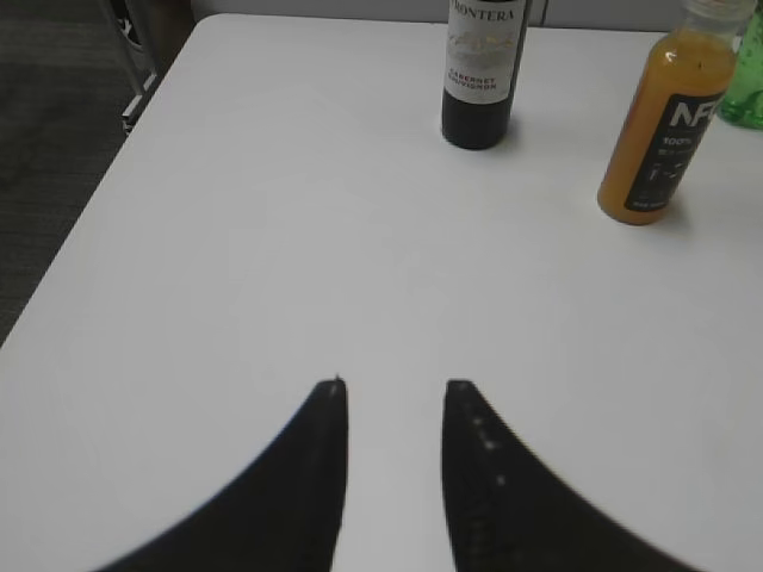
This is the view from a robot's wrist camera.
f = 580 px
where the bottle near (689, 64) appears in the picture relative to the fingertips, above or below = above
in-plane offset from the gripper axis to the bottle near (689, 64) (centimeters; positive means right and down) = [18, -6]
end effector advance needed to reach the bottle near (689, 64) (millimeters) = 280
